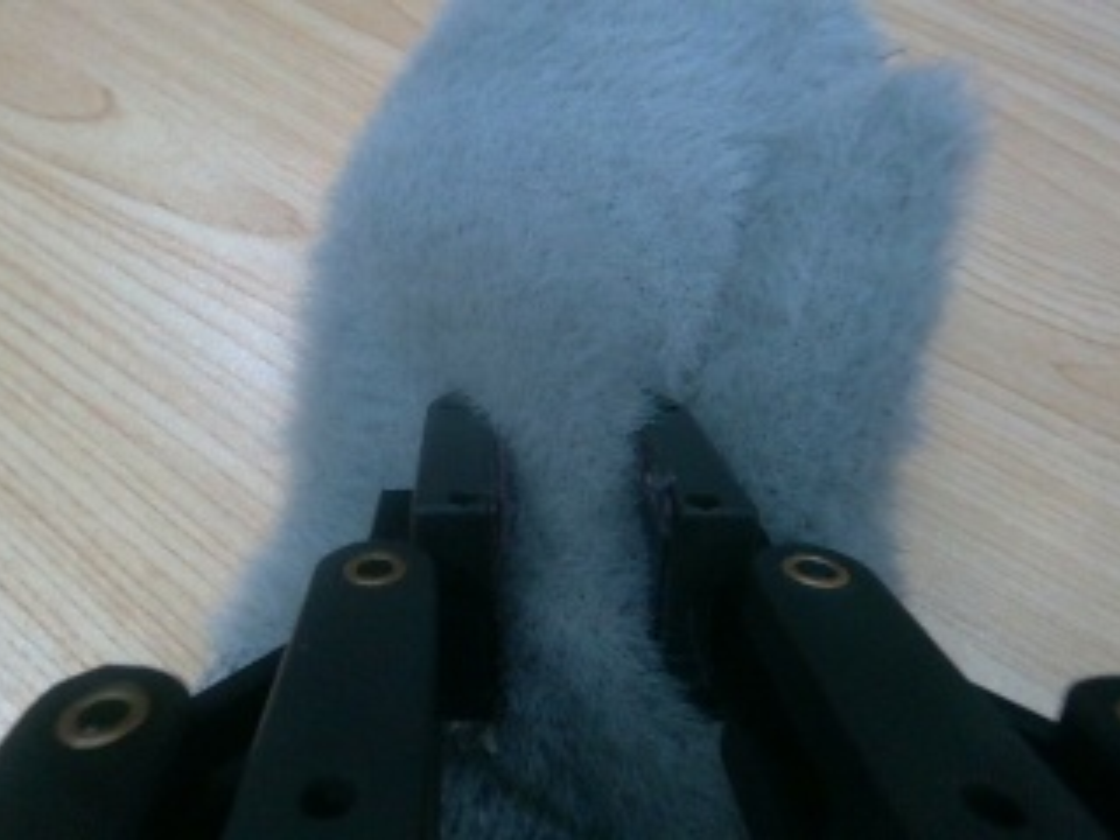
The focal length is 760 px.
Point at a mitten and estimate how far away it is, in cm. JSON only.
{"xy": [645, 211], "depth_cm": 13.3}
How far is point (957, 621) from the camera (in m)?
0.113
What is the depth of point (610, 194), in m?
0.136
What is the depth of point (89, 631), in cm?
10.6
